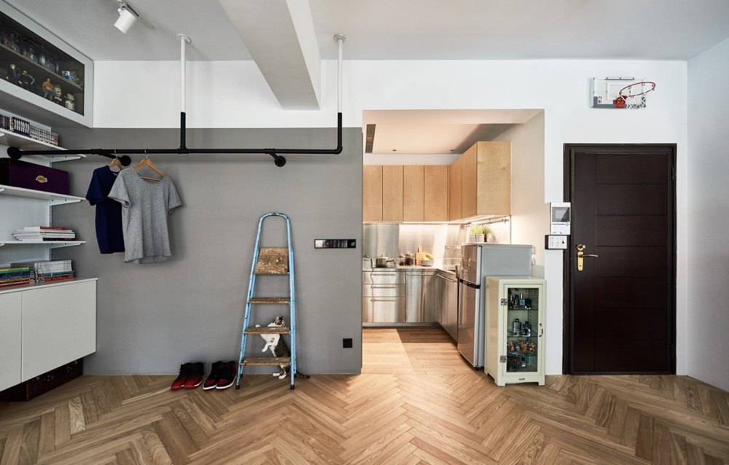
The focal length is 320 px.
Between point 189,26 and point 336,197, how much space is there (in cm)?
169

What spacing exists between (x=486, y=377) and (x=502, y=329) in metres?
0.50

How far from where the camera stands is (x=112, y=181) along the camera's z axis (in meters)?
2.52

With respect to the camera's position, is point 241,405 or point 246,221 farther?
point 246,221

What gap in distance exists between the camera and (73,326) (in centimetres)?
257

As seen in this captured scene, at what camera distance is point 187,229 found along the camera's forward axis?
2828 millimetres

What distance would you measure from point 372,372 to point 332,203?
1597mm

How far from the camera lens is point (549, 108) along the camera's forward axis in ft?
9.43

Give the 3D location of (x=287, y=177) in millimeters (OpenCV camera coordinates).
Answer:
(-690, -494, 2846)

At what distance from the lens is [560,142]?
9.42 feet

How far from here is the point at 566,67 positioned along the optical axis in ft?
9.42

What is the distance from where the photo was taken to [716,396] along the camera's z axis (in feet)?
8.14

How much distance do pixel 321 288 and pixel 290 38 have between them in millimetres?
1921

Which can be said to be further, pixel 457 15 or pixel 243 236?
pixel 243 236

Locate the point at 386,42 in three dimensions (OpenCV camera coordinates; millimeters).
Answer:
(176, -1556, 2598)

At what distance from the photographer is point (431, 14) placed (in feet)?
7.40

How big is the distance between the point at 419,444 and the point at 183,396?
5.94 ft

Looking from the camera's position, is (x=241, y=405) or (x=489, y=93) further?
(x=489, y=93)

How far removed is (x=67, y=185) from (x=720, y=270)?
557 centimetres

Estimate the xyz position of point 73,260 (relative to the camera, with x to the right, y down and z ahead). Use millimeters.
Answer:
(-2562, 248, 2797)

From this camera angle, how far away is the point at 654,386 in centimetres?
265
